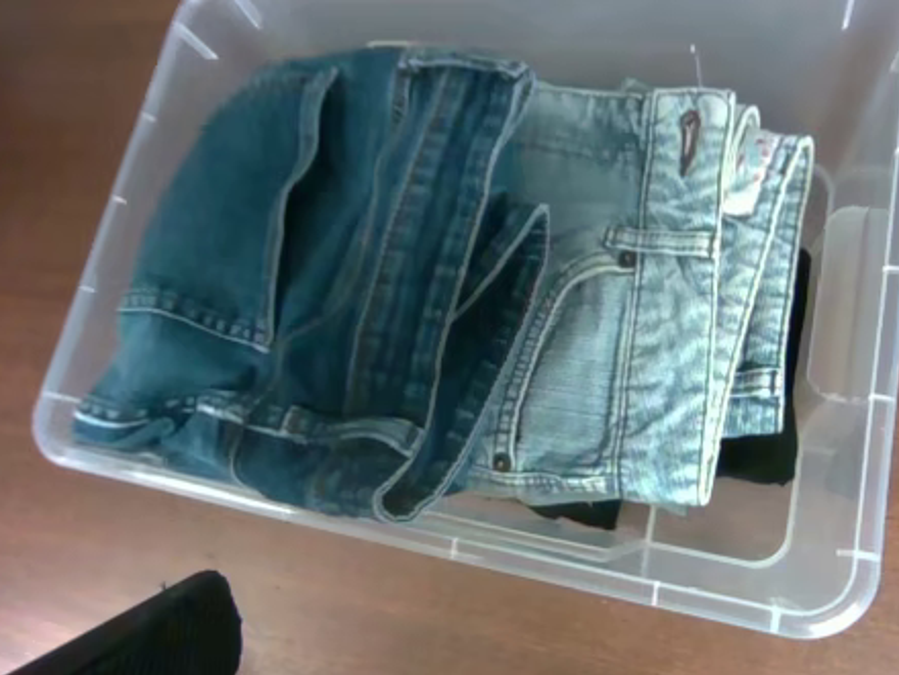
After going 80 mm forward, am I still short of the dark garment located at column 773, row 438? yes
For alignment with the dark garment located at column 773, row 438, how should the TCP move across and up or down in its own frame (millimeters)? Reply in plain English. The alignment correction needed for the dark garment located at column 773, row 438 in the tool frame is 100 mm right and 85 mm down.
